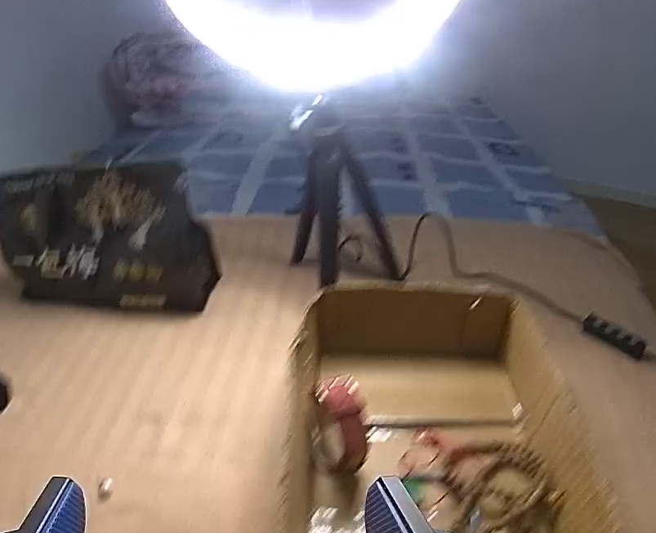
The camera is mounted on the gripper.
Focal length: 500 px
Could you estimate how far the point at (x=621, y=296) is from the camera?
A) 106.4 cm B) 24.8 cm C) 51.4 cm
C) 51.4 cm
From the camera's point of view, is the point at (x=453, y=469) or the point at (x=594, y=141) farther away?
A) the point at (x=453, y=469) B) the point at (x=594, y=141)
B) the point at (x=594, y=141)
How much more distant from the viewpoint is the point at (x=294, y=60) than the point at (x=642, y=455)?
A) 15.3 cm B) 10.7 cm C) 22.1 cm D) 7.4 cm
D) 7.4 cm
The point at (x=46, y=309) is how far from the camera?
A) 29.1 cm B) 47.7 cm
B) 47.7 cm
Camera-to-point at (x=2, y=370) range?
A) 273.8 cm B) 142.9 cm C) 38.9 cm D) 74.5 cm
C) 38.9 cm
